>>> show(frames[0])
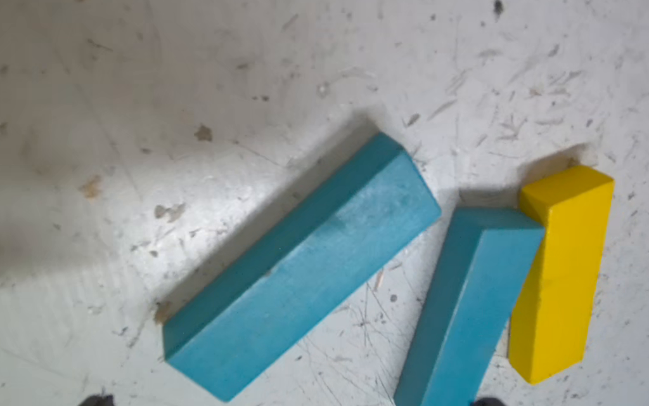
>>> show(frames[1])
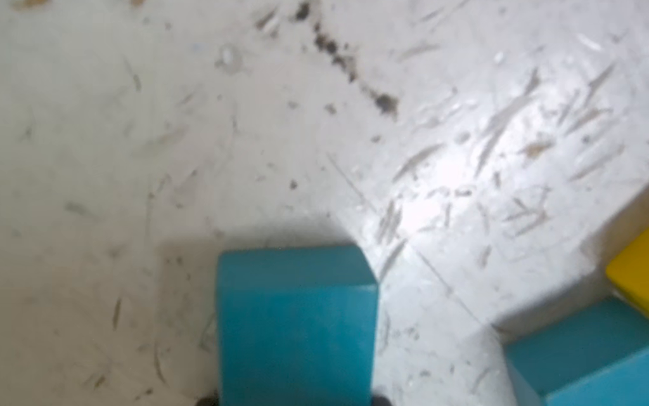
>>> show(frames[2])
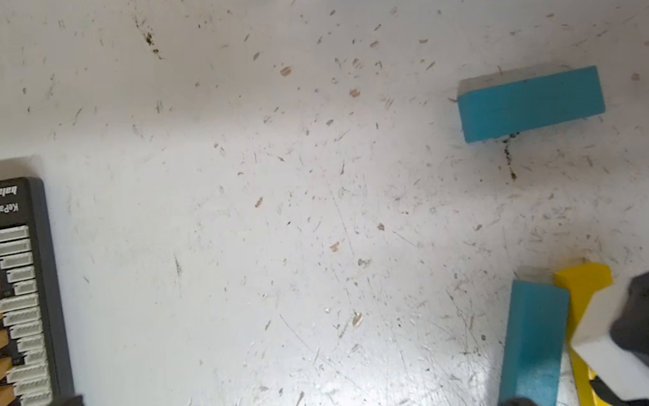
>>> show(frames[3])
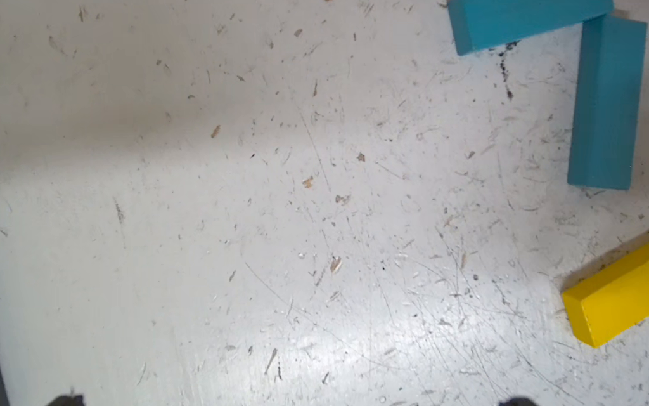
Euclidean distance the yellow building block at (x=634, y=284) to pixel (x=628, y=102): 10 centimeters
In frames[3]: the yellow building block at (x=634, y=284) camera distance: 27 centimeters
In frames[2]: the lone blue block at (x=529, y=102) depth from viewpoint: 28 centimeters
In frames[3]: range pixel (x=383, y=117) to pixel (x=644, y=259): 18 centimeters
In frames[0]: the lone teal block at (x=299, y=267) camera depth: 13 centimeters
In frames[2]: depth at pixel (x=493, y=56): 29 centimeters
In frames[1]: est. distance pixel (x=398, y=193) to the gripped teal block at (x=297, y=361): 4 centimeters
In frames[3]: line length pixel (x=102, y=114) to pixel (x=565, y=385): 30 centimeters
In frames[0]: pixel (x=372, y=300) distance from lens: 17 centimeters
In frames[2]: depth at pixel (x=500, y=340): 29 centimeters
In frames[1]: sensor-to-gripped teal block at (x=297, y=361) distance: 8 centimeters
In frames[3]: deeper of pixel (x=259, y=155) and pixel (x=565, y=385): Pixel (x=565, y=385)
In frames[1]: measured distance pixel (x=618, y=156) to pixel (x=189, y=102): 9 centimeters
